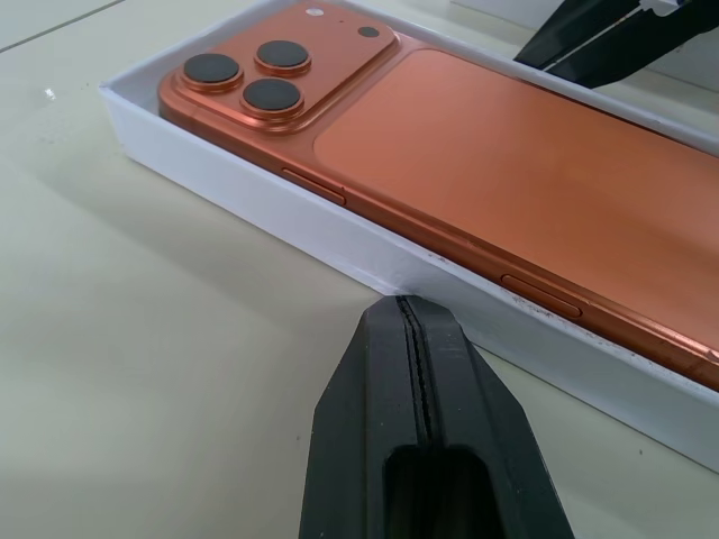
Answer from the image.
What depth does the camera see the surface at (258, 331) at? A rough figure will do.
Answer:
Looks like 10 cm.
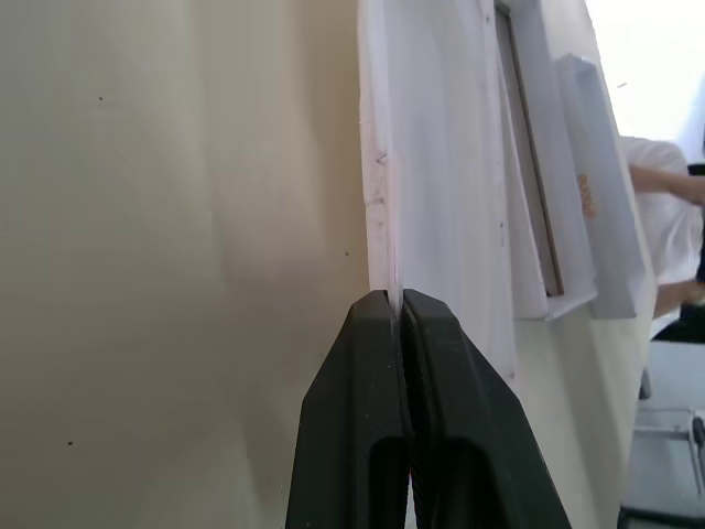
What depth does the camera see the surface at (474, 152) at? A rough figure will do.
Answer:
Looks like 18 cm.
